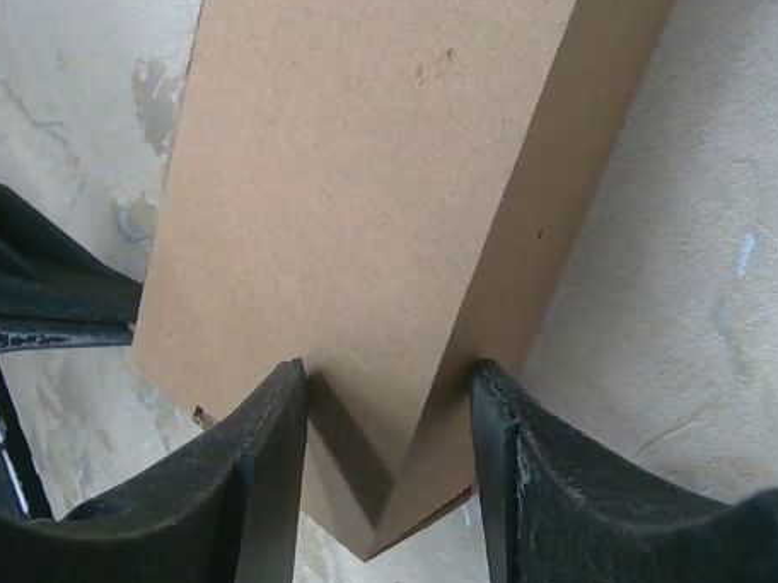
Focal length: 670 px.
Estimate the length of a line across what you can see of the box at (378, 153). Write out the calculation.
Actual size ≈ 9.9 cm
Edges: (190, 75), (574, 235)
Size in the image = √((574 - 190)² + (235 - 75)²) = 416 px
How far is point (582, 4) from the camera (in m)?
0.110
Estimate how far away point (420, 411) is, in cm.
13.2
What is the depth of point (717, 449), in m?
0.149
